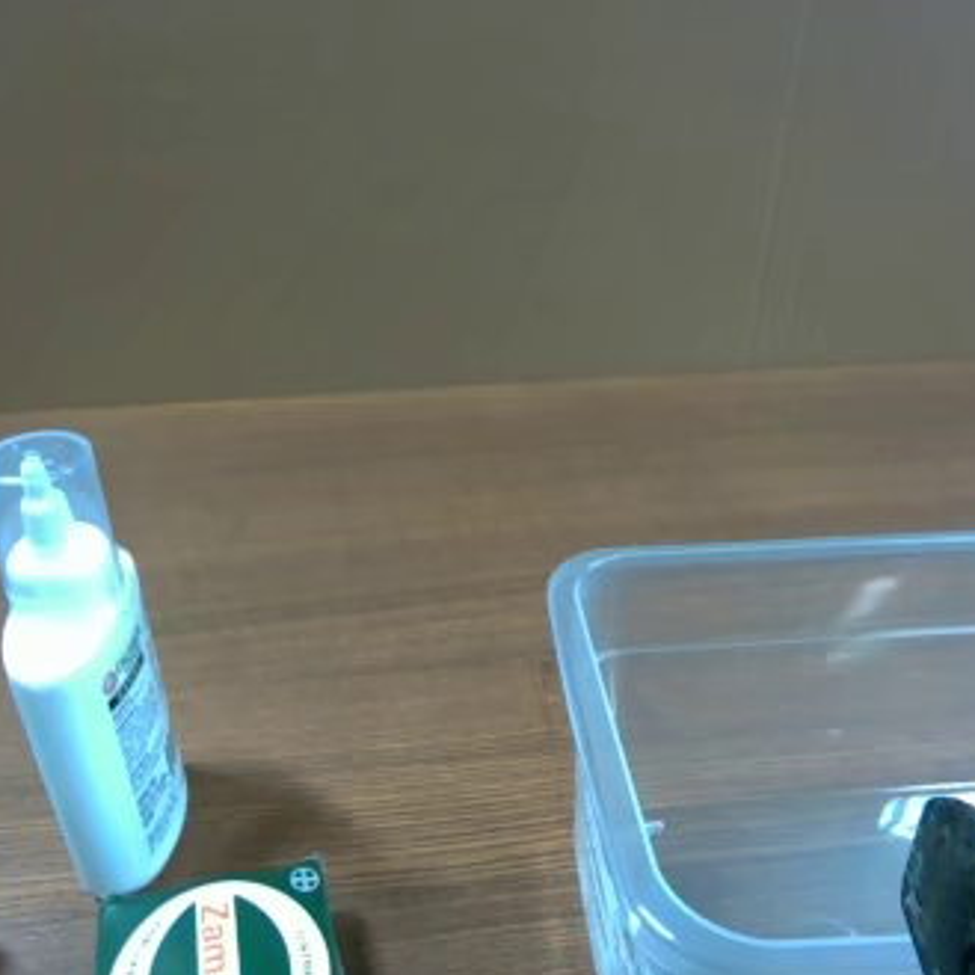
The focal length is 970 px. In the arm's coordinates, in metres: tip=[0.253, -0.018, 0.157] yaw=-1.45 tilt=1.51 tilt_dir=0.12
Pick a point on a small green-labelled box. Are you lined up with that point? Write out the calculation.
Small green-labelled box: at (220, 958)
Where the gripper would land if lowered straight down: below the picture
Gap right in the picture ≈ -0.060 m
Gap up in the picture ≈ 0.087 m
Picture right, in the arm's axes = (cos(yaw), sin(yaw)) = (cos(-1.45), sin(-1.45)) = (0.121, -0.993)
Picture up, in the arm's axes = (-sin(yaw), cos(yaw)) = (0.993, 0.121)
Move = gap right × picture right + gap up × picture up = -0.060 × (0.121, -0.993) + 0.087 × (0.993, 0.121) = (0.079, 0.070) m
Target = tip + move = (0.253, -0.018) + (0.079, 0.070) = (0.332, 0.052) m
Length of the move = √(0.079² + 0.070²) = 0.106 m
Lined up (within 0.02 m)? 0.106 ≥ 0.02, so no
